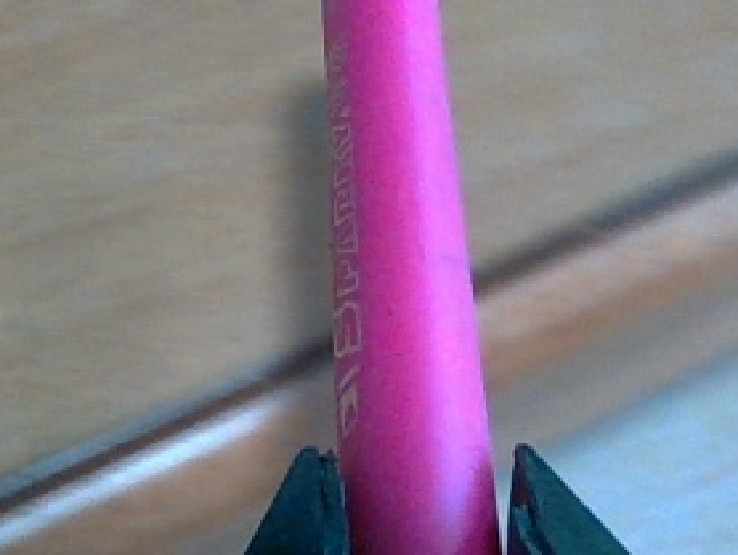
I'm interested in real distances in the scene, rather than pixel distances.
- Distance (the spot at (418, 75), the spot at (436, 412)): 0.049 meters
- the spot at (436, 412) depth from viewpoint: 0.102 meters
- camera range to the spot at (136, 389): 0.147 meters
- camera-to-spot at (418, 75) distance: 0.133 meters
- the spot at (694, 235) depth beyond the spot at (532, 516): 0.085 meters
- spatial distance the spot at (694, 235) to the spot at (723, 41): 0.045 meters
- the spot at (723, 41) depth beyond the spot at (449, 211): 0.077 meters
